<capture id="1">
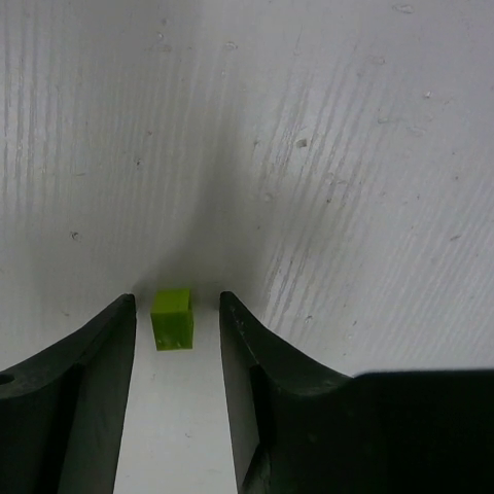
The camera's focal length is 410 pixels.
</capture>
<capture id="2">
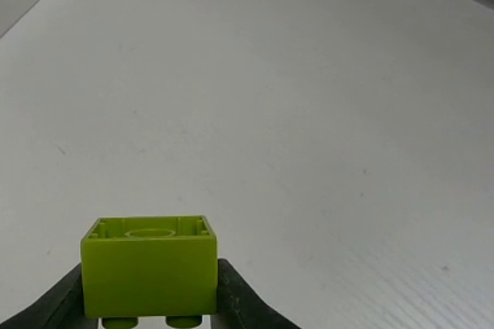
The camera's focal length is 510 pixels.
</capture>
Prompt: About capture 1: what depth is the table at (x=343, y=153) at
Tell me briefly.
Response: 13 centimeters, roughly.

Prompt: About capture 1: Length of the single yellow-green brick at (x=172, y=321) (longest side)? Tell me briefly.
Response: Roughly 2 centimeters.

